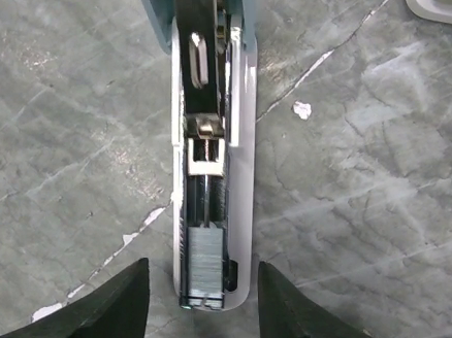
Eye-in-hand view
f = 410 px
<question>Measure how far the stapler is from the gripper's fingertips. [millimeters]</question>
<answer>85 mm</answer>
